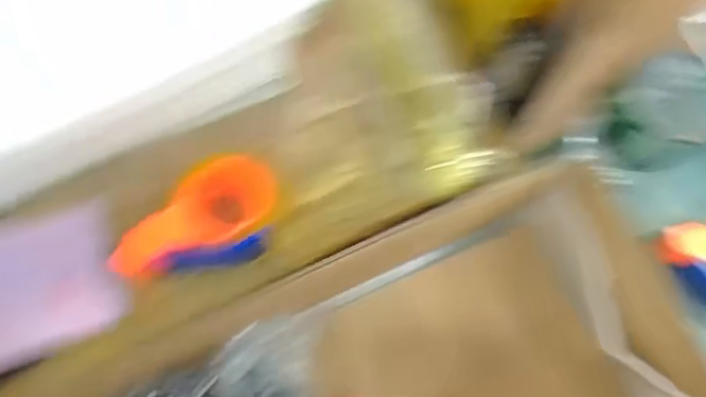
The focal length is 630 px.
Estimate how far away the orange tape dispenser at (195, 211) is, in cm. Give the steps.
Endpoints: (110, 270), (272, 171)
Real span ≈ 20.0 cm
Span in pixels = √((272 - 110)² + (270 - 171)²) = 190 px
Distance = focal length × real span / span in pixels = 630 × 20.0 / 190 = 66.3 cm
